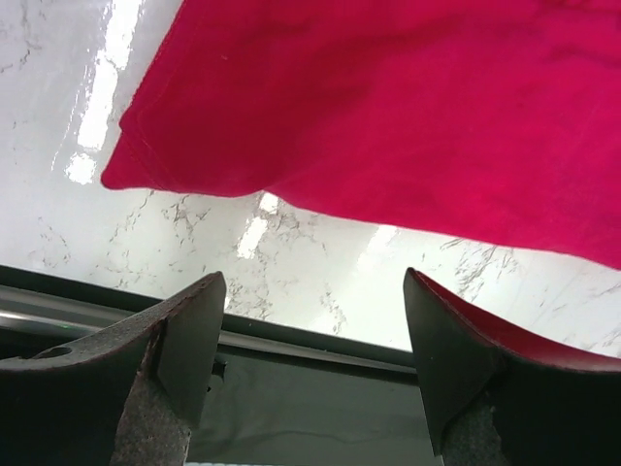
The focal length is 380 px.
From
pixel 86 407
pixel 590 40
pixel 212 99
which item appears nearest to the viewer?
pixel 86 407

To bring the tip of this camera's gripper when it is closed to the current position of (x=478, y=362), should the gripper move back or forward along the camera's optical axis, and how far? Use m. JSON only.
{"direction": "back", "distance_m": 0.068}

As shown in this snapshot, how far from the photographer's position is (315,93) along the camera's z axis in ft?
0.584

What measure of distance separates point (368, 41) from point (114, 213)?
0.480ft

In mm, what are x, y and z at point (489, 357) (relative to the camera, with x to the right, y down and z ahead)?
(35, 25, 76)

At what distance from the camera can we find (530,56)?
192 millimetres

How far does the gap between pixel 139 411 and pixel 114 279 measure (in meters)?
0.146

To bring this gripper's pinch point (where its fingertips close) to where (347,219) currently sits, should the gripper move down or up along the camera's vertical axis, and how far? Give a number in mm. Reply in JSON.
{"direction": "up", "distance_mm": 27}

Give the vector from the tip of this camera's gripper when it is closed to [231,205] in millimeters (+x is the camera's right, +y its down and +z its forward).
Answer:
(-43, -34, 51)

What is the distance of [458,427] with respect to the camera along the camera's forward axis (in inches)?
3.65

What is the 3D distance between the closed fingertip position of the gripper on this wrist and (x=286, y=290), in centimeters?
9.3

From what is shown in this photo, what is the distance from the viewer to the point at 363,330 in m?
0.276

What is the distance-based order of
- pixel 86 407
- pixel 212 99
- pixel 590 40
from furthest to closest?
pixel 590 40, pixel 212 99, pixel 86 407

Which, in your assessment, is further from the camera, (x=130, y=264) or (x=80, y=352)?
(x=130, y=264)

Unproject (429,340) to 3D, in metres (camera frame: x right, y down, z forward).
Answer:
(0.035, 0.032, 0.116)

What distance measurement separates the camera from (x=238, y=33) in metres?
0.157

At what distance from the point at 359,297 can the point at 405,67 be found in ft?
0.476

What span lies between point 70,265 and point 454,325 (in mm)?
190

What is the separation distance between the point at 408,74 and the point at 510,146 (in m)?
0.081

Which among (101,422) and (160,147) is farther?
(160,147)

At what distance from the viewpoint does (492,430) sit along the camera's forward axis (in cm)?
7.5

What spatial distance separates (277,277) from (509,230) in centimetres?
15.7

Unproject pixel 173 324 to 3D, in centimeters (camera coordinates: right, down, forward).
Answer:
(-3.7, 2.3, 9.7)

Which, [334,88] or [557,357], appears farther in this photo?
[334,88]

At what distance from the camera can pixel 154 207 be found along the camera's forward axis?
19.0 centimetres

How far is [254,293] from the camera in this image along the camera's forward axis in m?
0.234

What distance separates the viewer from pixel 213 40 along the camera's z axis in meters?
0.156
